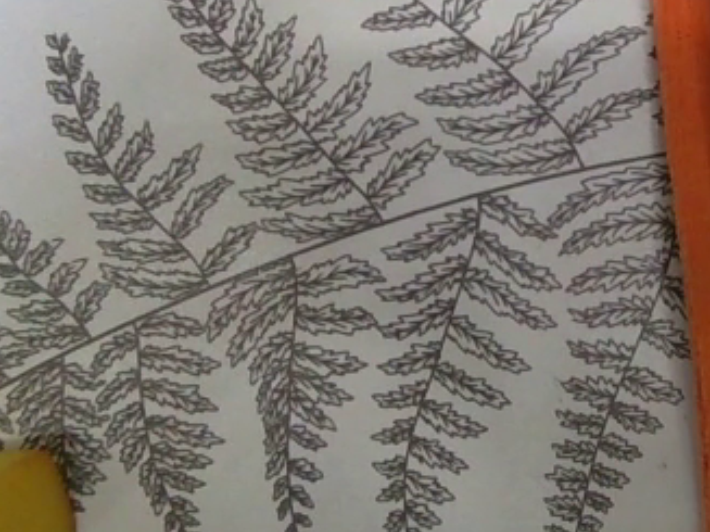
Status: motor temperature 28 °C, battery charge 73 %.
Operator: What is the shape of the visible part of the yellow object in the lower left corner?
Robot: The visible part is a block-like form with a rounded upper right corner.
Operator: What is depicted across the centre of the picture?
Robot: It is a dark line drawing of a fern-like frond on a pale surface.
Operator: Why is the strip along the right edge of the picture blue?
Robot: It is orange, not blue.
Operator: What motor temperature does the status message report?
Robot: The reported motor temperature is 28 °C.
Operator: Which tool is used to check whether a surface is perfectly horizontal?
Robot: A spirit level.
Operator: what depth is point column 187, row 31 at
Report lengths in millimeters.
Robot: Point column 187, row 31 sits about 102 mm away.
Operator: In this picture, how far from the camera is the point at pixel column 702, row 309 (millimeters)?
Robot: 97 mm or so.
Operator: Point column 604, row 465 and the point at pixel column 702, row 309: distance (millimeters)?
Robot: Around 22 mm.
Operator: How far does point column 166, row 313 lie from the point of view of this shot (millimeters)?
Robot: Around 103 mm.
